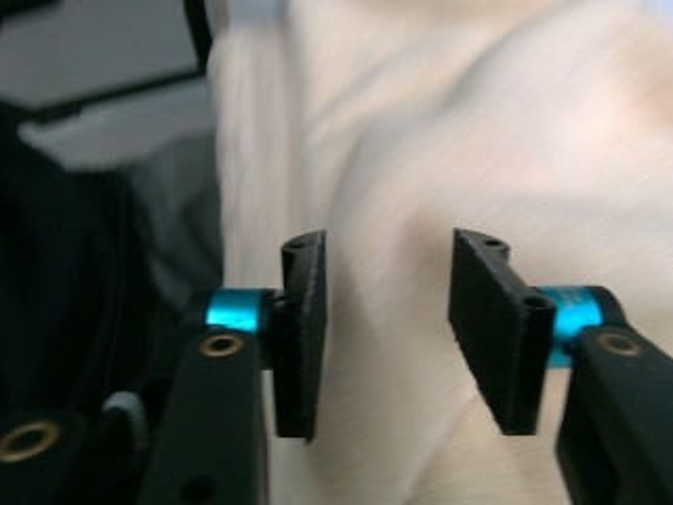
The distance from the camera to the surface at (41, 384) is 23.2 cm.
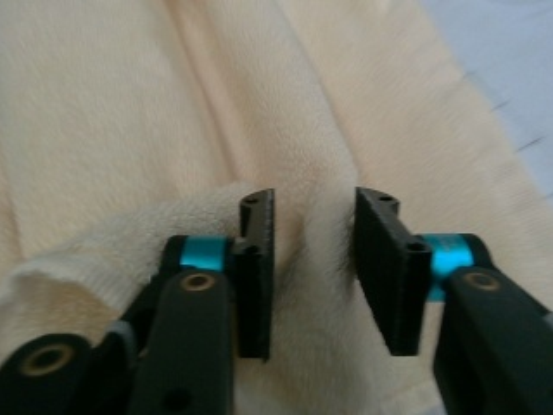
The distance from the camera to the surface at (367, 38) is 17.3 cm.
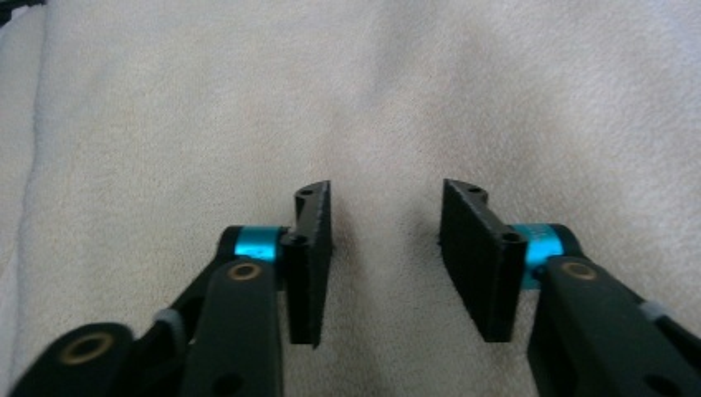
The distance from the camera to the surface at (422, 320) is 10.1 cm.
